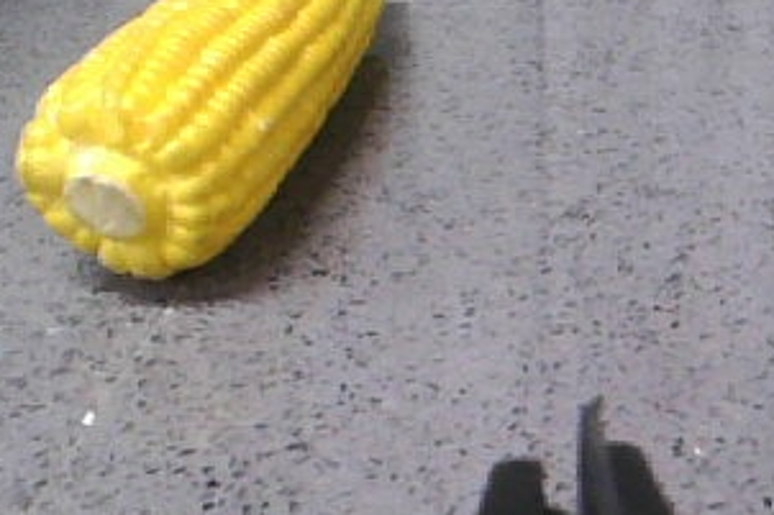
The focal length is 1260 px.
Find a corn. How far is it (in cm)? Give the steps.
Pixel: (165, 139)
Edge pixels: (141, 14), (292, 165)
Size in the image = sqrt((292 - 141)^2 + (165 - 14)^2) = 214 px
Actual size ≈ 4.8 cm
Depth = focal length * actual size / size in the image = 1260 * 4.8 / 214 = 28.3 cm
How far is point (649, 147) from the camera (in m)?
0.340
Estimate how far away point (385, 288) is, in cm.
28.2
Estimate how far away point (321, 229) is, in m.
0.304
